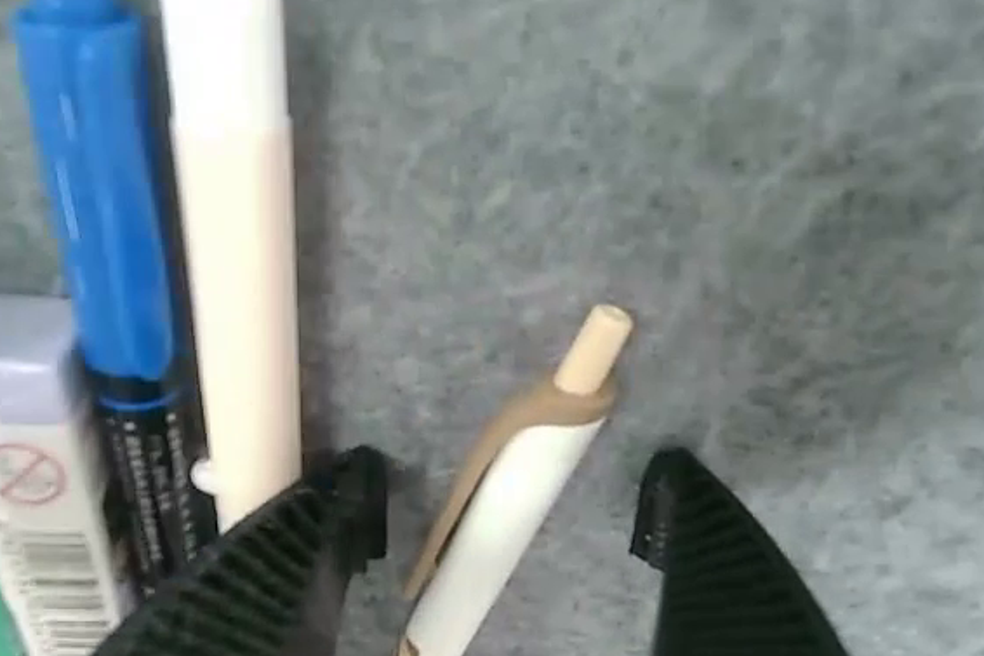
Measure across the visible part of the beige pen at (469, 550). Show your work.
Physical size ≈ 1.3 cm
Edge pixels: (434, 530), (510, 575)
Apparent size = √((510 - 434)² + (575 - 530)²) = 88 px
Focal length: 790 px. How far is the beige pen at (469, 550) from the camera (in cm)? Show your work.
Depth = focal length · physical size / apparent size = 790 · 1.3 / 88 = 11.7 cm
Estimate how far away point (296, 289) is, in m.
0.096
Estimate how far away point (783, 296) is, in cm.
9.4
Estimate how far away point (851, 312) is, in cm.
9.4
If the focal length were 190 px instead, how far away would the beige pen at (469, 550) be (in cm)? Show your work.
Depth = focal length · physical size / apparent size = 190 · 1.3 / 88 = 2.8 cm
